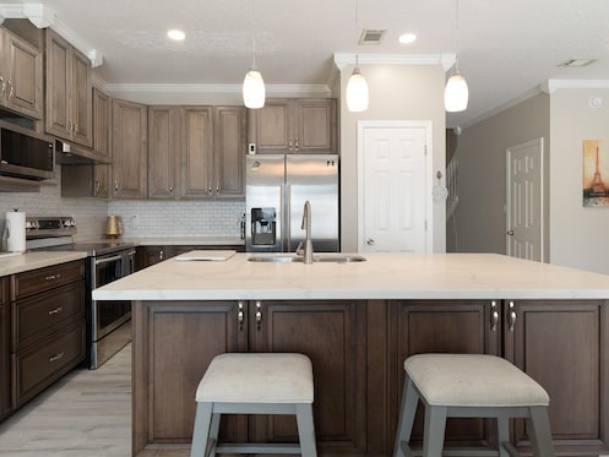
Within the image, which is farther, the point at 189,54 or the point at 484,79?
the point at 484,79

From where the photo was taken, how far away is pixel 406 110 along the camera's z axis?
4.02 meters

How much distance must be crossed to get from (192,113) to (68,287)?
2.43 metres

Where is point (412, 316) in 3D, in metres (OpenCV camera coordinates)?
(0.45, 0.37, 1.81)

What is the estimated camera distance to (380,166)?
13.3ft

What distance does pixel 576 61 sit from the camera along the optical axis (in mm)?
4153

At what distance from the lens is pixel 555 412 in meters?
1.85

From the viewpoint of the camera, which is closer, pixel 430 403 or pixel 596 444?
pixel 430 403

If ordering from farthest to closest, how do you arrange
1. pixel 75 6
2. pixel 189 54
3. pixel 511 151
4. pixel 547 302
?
pixel 511 151 > pixel 189 54 > pixel 75 6 > pixel 547 302

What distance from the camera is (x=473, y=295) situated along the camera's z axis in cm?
160

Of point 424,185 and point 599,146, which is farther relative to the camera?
point 599,146

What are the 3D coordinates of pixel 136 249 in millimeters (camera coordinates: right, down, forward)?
(-1678, 207, 4220)

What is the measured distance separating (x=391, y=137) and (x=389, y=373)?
2.69 meters

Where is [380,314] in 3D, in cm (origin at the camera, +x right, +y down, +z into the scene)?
(32, 36, 180)

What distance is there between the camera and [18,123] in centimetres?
295

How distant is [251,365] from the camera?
1.48 meters

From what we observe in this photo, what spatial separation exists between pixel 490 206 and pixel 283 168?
365 cm

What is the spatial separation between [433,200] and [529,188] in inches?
76.5

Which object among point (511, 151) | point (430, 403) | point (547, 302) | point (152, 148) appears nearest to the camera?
point (430, 403)

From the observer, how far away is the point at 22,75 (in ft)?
9.09

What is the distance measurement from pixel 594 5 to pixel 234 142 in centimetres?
329

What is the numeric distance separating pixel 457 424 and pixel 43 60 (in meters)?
3.44

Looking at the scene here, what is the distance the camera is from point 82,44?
3557 millimetres
